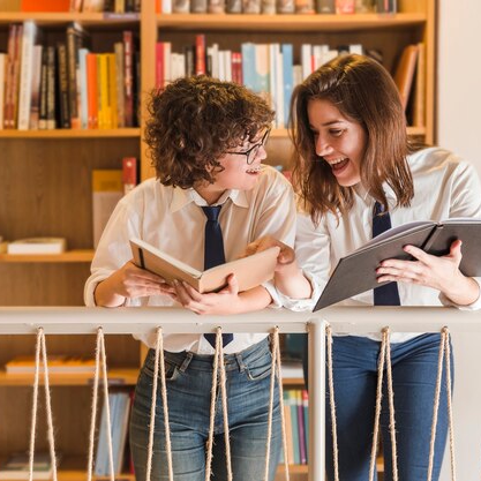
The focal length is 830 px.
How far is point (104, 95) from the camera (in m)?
2.74
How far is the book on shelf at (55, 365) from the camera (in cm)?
283.2
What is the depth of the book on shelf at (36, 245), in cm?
277.3
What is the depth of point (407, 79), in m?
2.71
